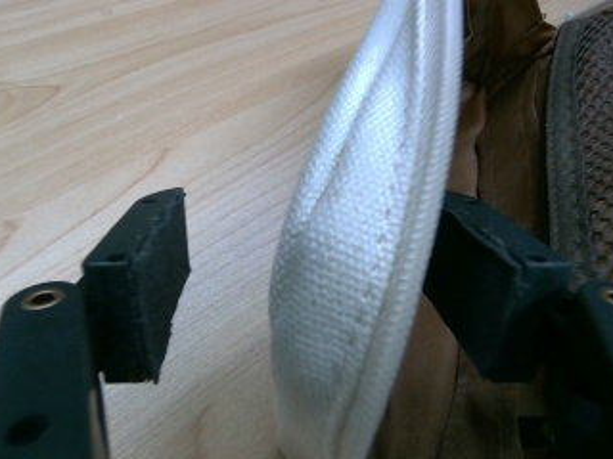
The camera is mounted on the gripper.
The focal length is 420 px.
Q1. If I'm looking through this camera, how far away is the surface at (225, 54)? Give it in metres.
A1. 0.221

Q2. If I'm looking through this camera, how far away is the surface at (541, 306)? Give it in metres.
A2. 0.075

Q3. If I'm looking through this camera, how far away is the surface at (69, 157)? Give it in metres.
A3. 0.163

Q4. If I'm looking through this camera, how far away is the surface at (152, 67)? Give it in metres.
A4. 0.204

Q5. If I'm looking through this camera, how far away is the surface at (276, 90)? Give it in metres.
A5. 0.212

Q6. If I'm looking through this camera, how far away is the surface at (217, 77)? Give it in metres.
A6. 0.209

